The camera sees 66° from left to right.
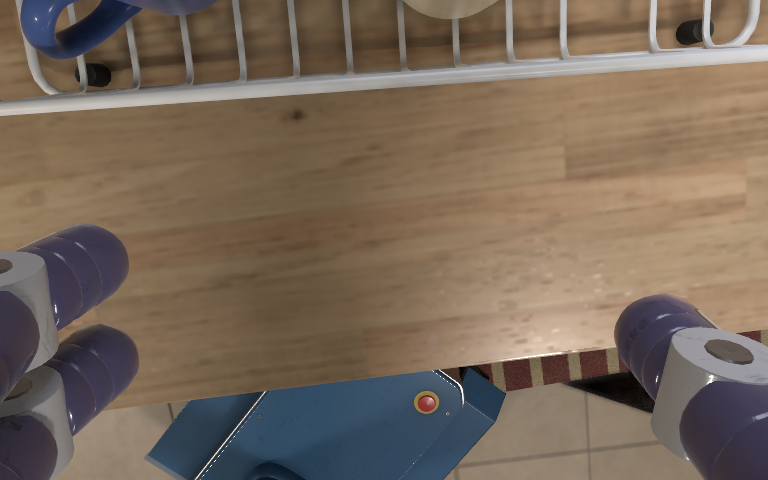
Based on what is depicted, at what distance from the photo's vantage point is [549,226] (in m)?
0.381

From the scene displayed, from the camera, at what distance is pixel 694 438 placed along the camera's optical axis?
95mm

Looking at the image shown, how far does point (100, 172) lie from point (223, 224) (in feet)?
0.267

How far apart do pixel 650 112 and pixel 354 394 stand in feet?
2.834

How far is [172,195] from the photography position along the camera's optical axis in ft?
1.222

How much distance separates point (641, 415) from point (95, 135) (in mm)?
1421

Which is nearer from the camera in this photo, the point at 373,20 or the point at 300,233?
the point at 373,20

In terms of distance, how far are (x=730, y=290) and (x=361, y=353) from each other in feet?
0.816

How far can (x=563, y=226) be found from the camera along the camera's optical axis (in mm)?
381

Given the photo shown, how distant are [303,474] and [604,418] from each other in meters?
0.745

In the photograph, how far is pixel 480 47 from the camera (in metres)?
0.354

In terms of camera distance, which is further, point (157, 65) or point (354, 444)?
point (354, 444)

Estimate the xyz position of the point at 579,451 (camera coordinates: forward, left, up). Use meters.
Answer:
(1.453, -0.480, -0.519)

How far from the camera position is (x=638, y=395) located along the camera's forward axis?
1419 millimetres

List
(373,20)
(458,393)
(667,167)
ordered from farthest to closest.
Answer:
(458,393) → (667,167) → (373,20)

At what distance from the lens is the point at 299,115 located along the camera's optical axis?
362mm

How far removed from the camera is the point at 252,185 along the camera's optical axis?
1.219 feet

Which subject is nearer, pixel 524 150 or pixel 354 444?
pixel 524 150

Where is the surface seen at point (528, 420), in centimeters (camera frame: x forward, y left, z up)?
(143.1, -34.9, -43.6)

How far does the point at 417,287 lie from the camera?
1.277 ft

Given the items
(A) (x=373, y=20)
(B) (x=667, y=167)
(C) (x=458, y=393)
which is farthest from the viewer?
(C) (x=458, y=393)

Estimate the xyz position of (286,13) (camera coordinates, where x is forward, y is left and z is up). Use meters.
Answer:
(0.348, 0.057, 0.133)
